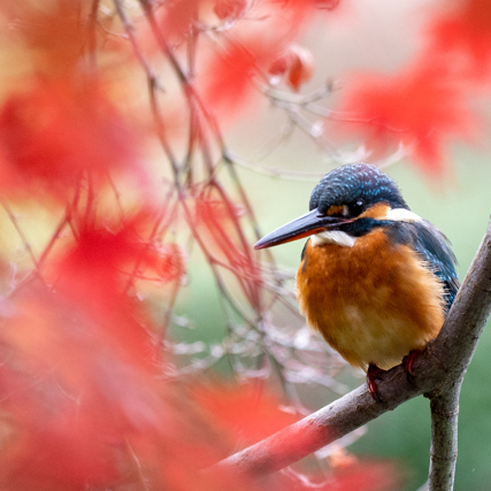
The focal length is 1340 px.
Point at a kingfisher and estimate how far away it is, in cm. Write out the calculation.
Pixel: (370, 270)
Endpoints: (335, 169), (408, 374)
Size in the image = sqrt((408 - 335)^2 + (374 - 169)^2) = 218 px
Actual size ≈ 11.5 cm
Distance = focal length * actual size / size in the image = 1340 * 11.5 / 218 = 70.7 cm
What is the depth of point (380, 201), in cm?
73.4
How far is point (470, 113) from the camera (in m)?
0.689
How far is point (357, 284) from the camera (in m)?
0.701
